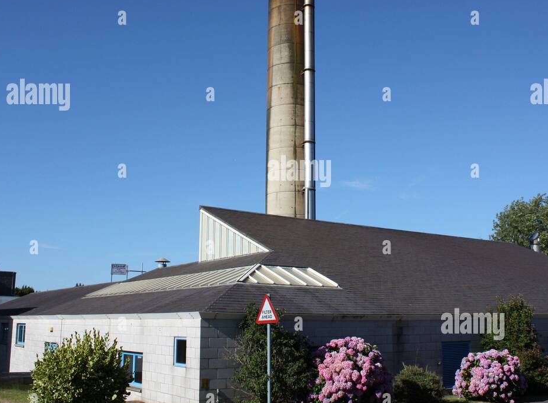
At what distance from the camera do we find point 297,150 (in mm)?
38210

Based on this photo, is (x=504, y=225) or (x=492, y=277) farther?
(x=504, y=225)

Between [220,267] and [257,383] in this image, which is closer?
[257,383]

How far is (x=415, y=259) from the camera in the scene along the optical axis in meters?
30.3

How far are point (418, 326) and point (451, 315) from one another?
6.19ft

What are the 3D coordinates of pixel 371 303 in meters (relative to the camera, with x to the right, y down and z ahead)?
(3.53, 3.67, 22.31)

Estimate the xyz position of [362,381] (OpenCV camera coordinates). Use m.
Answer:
(2.37, 4.82, 16.59)

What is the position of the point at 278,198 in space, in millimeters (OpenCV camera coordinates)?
(313, -184, 37862)

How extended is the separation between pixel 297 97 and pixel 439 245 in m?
12.6

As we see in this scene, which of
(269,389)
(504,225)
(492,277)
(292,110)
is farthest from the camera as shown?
(504,225)

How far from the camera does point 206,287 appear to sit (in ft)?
72.0

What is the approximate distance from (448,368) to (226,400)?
9674mm

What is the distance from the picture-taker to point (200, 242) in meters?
31.2

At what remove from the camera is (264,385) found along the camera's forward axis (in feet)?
56.3

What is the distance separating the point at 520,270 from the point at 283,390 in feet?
69.3

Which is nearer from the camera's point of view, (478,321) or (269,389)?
(269,389)

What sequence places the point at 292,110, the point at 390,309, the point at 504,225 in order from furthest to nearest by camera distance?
the point at 504,225, the point at 292,110, the point at 390,309

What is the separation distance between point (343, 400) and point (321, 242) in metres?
13.2

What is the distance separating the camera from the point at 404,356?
72.3 ft

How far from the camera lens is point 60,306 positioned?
33261mm

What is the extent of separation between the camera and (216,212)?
30407 mm

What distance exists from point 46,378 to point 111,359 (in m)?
1.41

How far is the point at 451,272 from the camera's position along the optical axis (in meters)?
29.7
